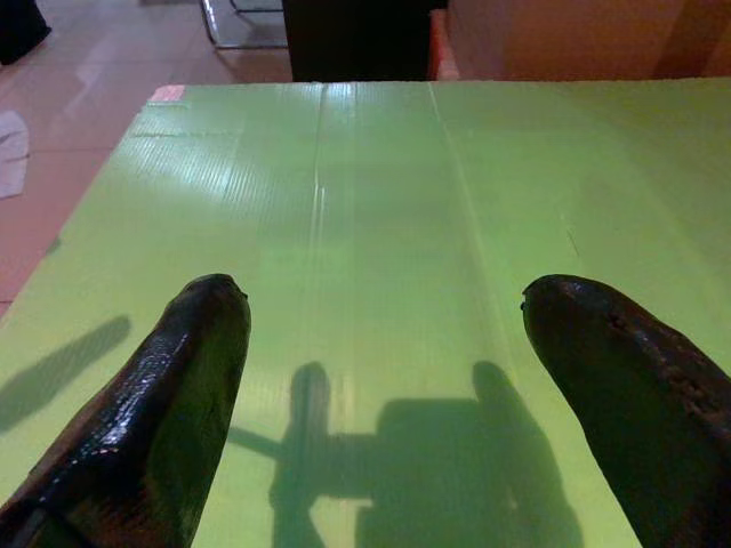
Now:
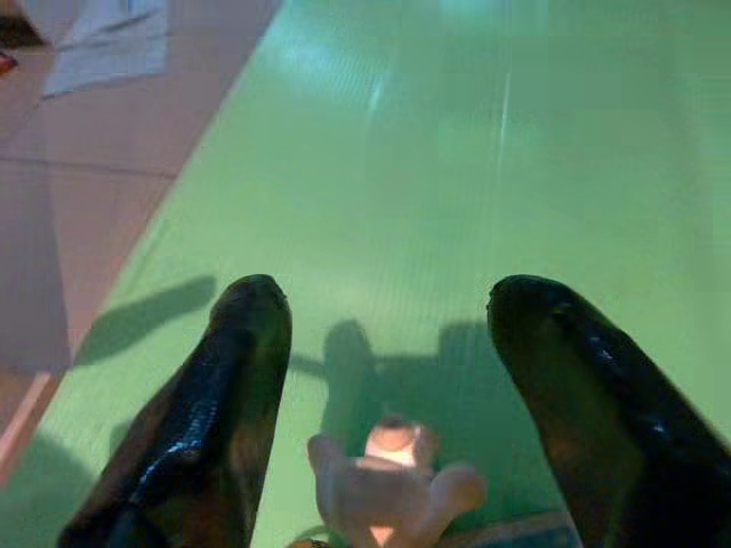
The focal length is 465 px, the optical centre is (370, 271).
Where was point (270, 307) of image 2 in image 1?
on the gripper
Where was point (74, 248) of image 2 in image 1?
out of view
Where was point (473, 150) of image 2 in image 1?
[293, 260]
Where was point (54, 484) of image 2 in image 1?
out of view
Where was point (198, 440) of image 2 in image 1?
on the gripper
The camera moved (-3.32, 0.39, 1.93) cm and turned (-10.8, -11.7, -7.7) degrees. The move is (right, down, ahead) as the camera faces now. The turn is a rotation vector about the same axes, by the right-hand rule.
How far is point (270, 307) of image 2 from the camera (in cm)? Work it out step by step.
Same point in image 1: it moves with the camera, so can't triangulate
Depth ≈ 8.8 cm
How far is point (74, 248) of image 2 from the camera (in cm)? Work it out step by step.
Same point in image 1: out of view, so can't triangulate
Depth ≈ 91.7 cm
